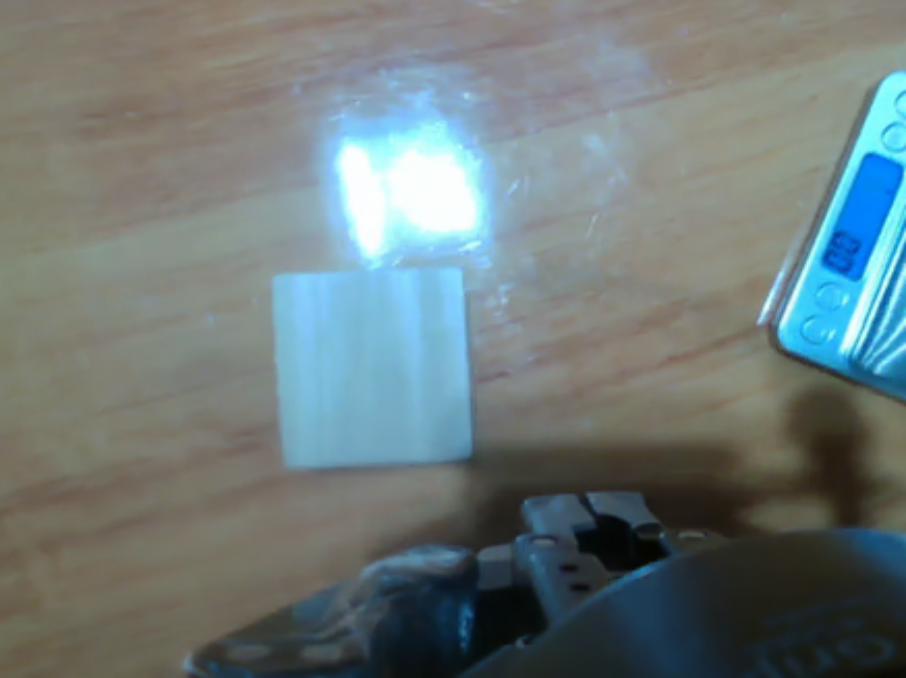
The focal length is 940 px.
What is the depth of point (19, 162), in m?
0.347
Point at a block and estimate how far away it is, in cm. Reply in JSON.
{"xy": [374, 370], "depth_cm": 28.6}
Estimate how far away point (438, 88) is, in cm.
34.2
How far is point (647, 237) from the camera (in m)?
0.339
